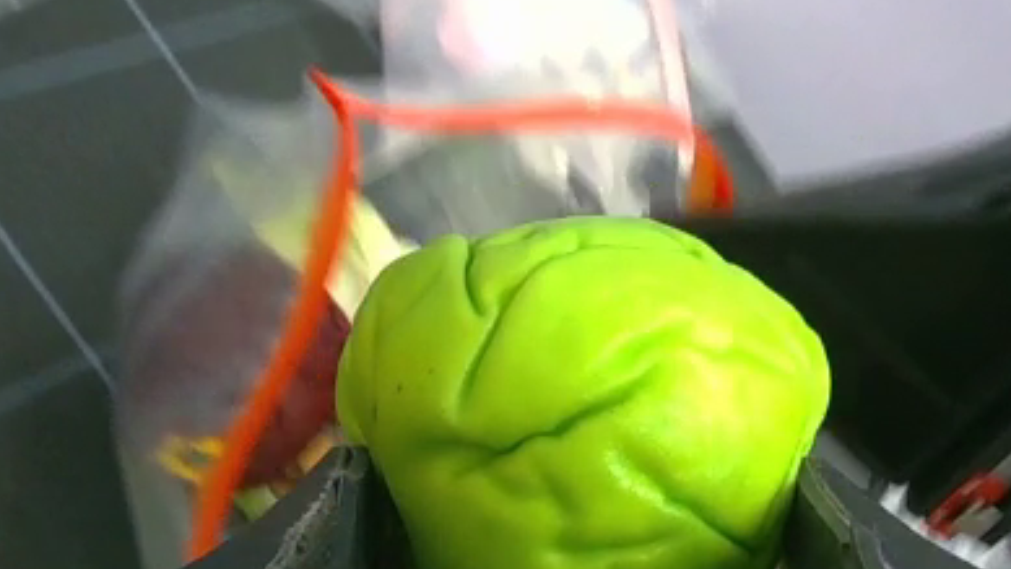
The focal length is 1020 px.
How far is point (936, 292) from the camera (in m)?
0.200
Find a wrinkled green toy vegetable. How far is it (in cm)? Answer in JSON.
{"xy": [588, 406], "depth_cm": 11.7}
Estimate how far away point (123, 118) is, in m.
0.412
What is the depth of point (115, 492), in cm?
35.8
